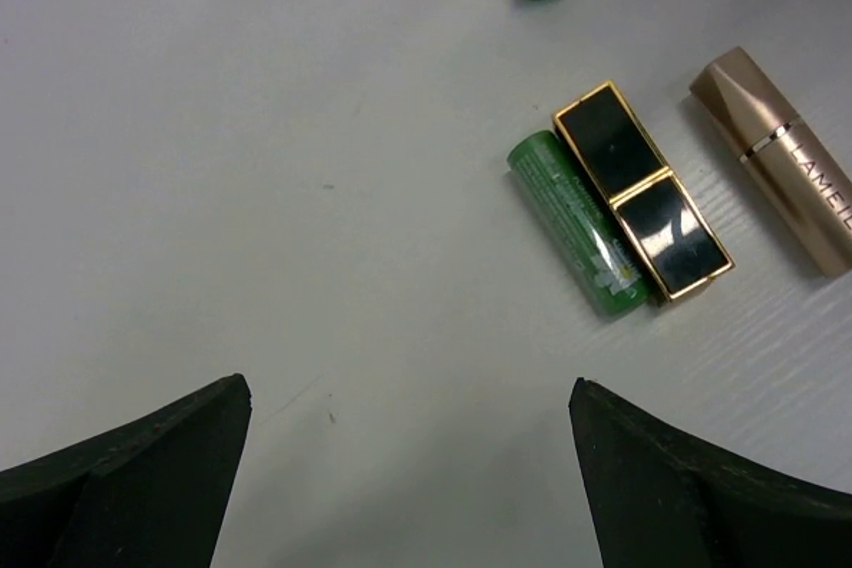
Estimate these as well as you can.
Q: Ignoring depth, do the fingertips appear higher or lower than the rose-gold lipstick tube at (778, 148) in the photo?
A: The fingertips are lower in the photo.
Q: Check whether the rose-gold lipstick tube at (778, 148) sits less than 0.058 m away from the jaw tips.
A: No.
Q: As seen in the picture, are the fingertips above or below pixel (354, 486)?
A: In the picture, the fingertips are above pixel (354, 486).
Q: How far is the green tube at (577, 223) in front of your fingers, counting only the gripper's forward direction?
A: The forward distance from the fingertips along the gripper's pointing direction to the green tube at (577, 223) is 0.064 m.
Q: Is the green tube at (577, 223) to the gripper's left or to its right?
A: The side of the gripper that the green tube at (577, 223) is on is the right.
